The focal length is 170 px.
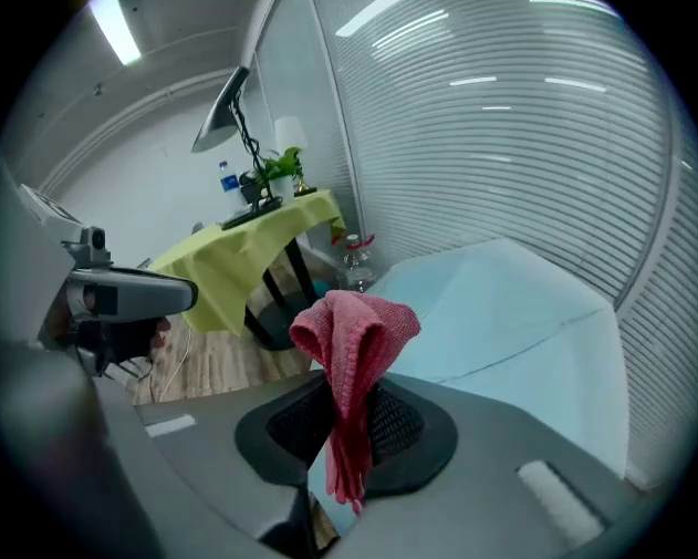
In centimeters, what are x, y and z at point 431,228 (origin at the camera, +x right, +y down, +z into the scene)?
(32.5, -20.1, 60.4)

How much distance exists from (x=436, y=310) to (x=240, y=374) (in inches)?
46.74

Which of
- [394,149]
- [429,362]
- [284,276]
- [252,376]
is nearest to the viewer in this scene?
[429,362]

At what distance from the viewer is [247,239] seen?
0.402 metres

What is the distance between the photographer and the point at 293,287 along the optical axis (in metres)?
1.523

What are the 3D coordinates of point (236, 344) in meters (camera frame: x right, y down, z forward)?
(-0.867, 0.498, 1.094)

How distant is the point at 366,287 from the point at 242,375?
3.151ft

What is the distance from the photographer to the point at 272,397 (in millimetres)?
62

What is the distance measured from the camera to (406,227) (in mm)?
709

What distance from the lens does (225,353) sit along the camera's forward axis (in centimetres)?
104.0

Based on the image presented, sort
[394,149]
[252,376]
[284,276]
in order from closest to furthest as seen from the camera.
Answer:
[394,149] < [252,376] < [284,276]

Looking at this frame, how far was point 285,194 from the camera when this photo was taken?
0.544 m

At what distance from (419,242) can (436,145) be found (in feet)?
1.258

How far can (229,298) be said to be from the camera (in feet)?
1.490

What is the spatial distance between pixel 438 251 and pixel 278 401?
27.86 inches

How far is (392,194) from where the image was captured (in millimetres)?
682

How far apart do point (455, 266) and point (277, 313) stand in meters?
1.249

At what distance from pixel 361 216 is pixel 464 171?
1.919 ft

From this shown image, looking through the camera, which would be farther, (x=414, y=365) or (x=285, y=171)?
(x=285, y=171)

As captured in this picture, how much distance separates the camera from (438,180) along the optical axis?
1.605 feet

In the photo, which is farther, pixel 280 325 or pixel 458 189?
pixel 280 325

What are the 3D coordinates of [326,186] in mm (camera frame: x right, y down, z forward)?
(-152, -639, 1063)

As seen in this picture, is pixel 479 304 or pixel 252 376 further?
pixel 252 376
